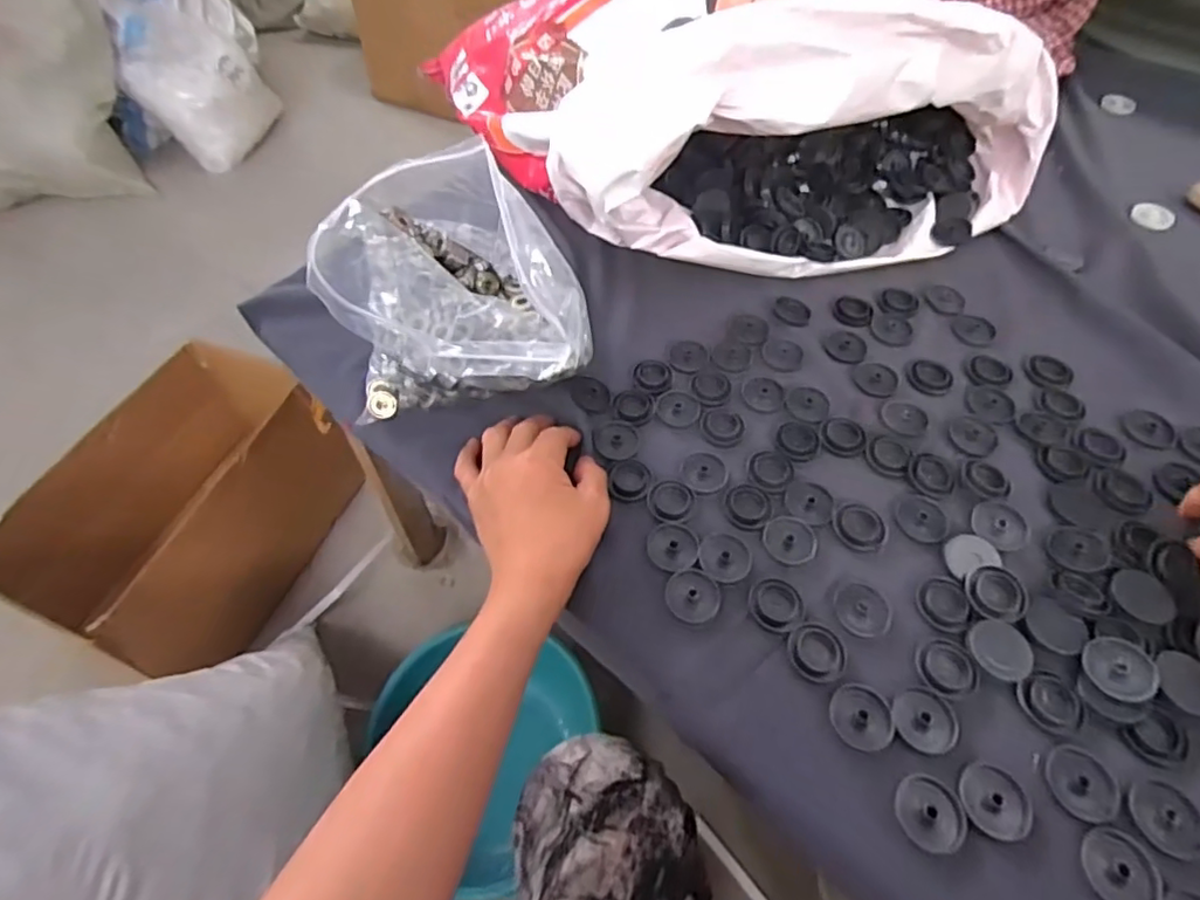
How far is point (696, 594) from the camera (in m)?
0.43
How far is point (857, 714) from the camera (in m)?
0.38
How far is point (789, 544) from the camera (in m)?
0.45
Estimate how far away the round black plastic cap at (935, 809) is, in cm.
35.4
